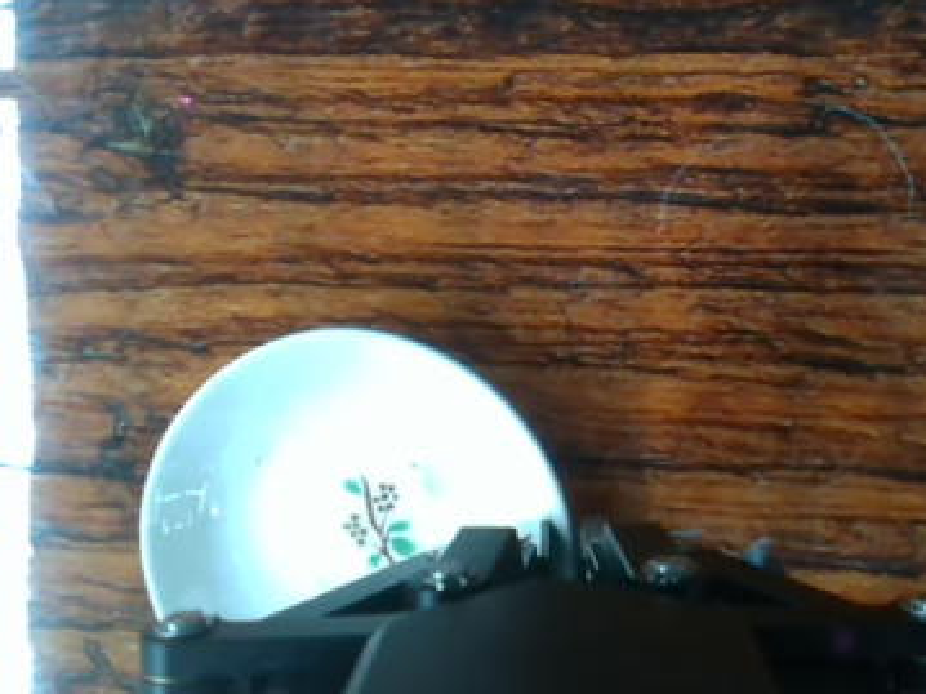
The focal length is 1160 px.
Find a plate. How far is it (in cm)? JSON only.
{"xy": [346, 450], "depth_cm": 25.0}
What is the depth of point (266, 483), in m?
0.25
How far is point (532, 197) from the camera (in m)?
0.27
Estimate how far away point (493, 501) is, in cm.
24.7
